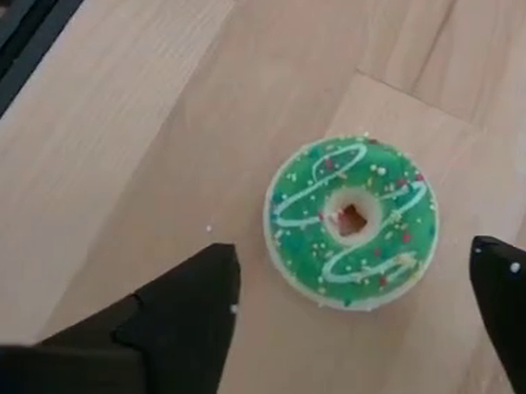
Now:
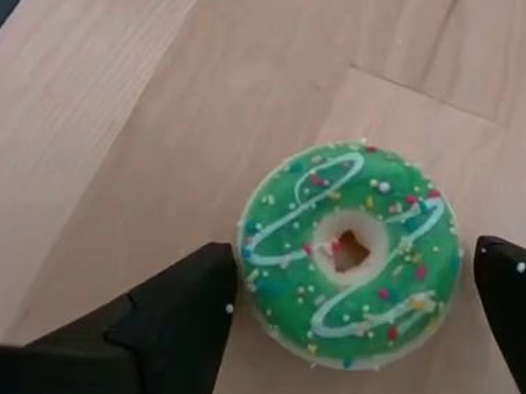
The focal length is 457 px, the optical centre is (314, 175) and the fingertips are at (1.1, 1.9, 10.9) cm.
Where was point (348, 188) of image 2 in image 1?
[353, 171]
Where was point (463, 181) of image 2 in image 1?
[443, 170]
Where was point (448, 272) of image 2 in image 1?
[427, 238]
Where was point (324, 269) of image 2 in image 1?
[332, 233]
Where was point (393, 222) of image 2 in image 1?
[386, 198]
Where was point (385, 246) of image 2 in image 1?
[379, 216]
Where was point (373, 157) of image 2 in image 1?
[374, 148]
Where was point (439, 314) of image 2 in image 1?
[419, 269]
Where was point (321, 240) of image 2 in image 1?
[330, 210]
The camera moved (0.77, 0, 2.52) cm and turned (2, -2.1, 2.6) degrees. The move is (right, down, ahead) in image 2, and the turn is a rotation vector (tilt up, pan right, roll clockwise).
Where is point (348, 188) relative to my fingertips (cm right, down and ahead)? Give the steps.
Match in image 1: (353, 171)
Lens distortion: small
Without the rotation = (353, 171) rotated by (-2, 2.1, -2.6) degrees = (370, 185)
Disparity in x = 370 - 348 = 22 px
Pixels from centre = 370 - 314 = 56 px
Depth = (focal length * move right - pixels from centre * move ahead) / disparity = (457 * 0.77 - 56 * 2.52) / 22 = (351.89 - 141.12) / 22 = 210.77 / 22 = 9.6 cm
Right of the camera = (x - centre x) * depth / focal length = (348 - 314) * 9.6 / 457 = 0.7 cm
Down from the camera = (y - centre y) * depth / focal length = (188 - 175) * 9.6 / 457 = 0.3 cm
Offset = (right, down, depth) - fingertips = (0.7, 0.3, 9.6) - (1.1, 1.9, 10.9) = (-0.4, -1.6, -1.3) cm
Between the fingers? no
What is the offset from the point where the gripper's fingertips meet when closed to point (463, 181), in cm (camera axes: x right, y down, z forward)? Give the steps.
Match in image 1: (443, 170)
Lens distortion: small
Without the rotation = (443, 170) rotated by (-2, 2.1, -2.6) degrees = (461, 180)
Disparity in x = 461 - 463 = -2 px, too small to triangulate
Depth ~ 11.1 cm
Right of the camera = (x - centre x) * depth / focal length = (463 - 314) * 11.1 / 457 = 3.6 cm
Down from the camera = (y - centre y) * depth / focal length = (181 - 175) * 11.1 / 457 = 0.1 cm
Offset = (right, down, depth) - fingertips = (3.6, 0.1, 11.1) - (1.1, 1.9, 10.9) = (2.5, -1.8, 0.2) cm
Between the fingers? maybe
